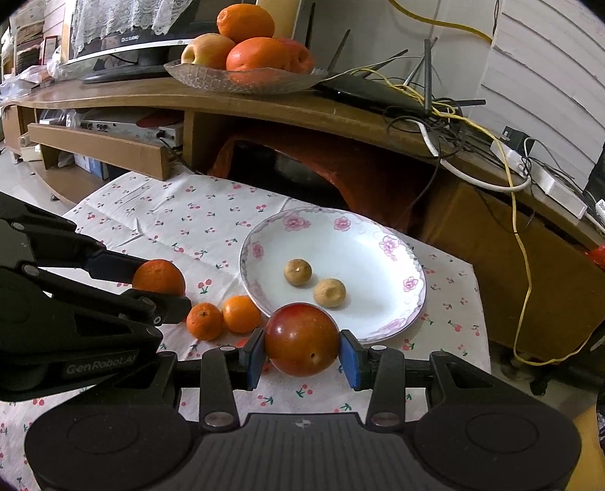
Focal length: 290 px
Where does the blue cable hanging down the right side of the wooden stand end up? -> The cable is yellow, not blue; it runs down toward the floor.
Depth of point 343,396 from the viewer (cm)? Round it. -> 20 cm
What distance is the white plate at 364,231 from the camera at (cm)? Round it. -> 33 cm
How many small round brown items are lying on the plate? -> Two
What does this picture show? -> A black gripper holds a round red fruit over a table with a patterned cloth, a plate and some orange fruit, with a wooden stand holding a bowl of fruit and a monitor behind it.
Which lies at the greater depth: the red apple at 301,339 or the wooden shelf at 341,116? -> the wooden shelf
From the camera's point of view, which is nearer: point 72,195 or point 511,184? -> point 511,184
